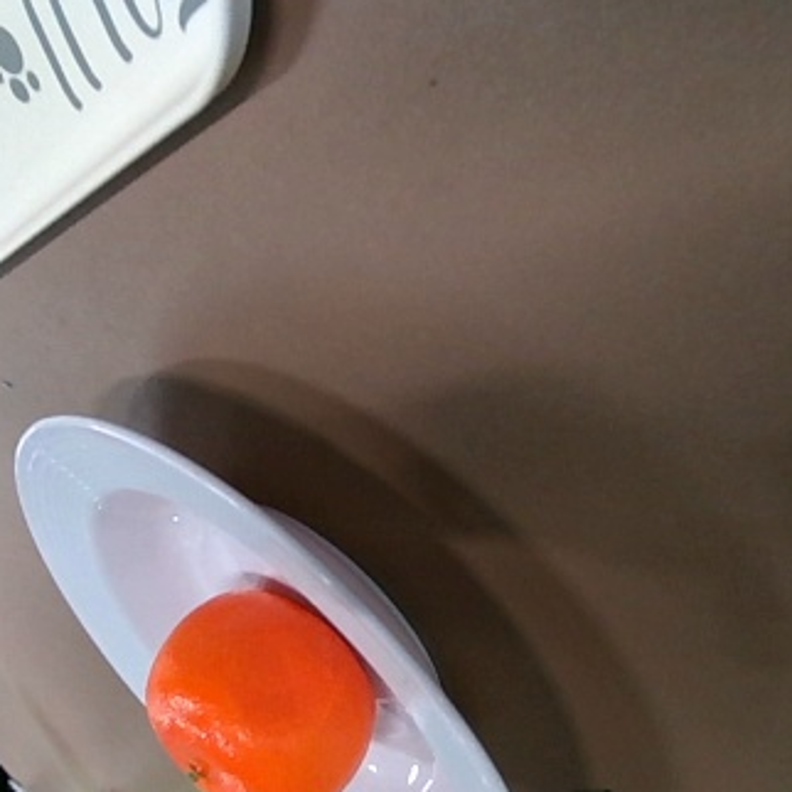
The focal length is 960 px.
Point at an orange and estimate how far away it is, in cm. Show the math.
Pixel: (261, 692)
Opposite edges: (182, 622), (345, 785)
Size in the image = sqrt((345 - 182)^2 + (785 - 622)^2) = 231 px
Physical size ≈ 7.3 cm
Distance from the camera = focal length * physical size / size in the image = 960 * 7.3 / 231 = 30.3 cm
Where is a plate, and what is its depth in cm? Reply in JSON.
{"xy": [141, 532], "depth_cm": 33.0}
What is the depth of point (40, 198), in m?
0.267
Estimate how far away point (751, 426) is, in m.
0.159
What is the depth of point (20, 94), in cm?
24.2
